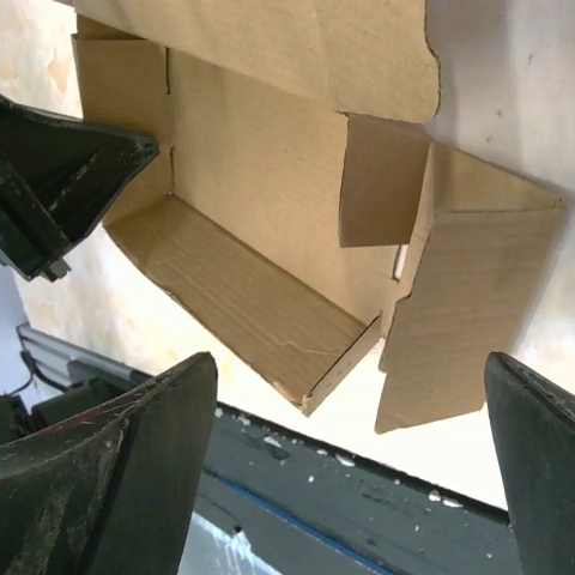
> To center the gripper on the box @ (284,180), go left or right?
Should be left.
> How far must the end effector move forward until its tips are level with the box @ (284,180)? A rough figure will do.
12 cm.
